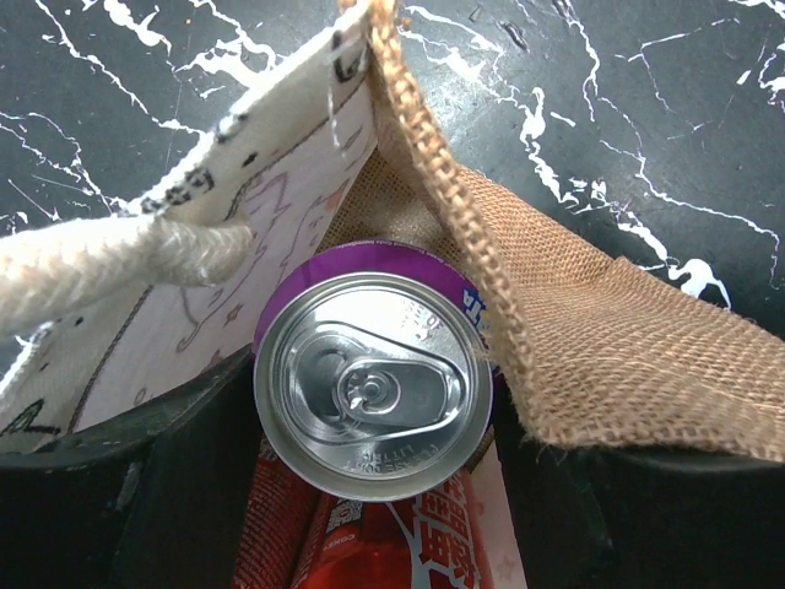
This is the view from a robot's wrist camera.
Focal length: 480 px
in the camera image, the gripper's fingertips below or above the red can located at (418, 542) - above
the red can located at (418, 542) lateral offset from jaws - 1.2 cm to the right
